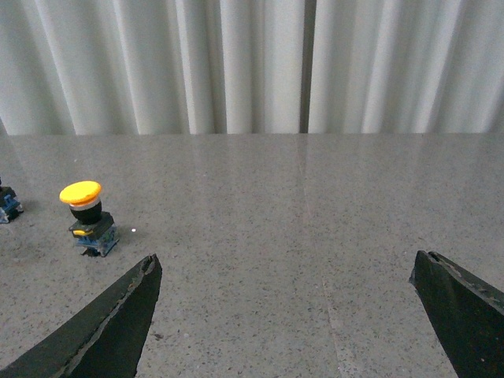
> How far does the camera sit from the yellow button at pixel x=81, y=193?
0.313 meters
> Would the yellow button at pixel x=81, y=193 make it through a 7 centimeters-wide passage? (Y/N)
Y
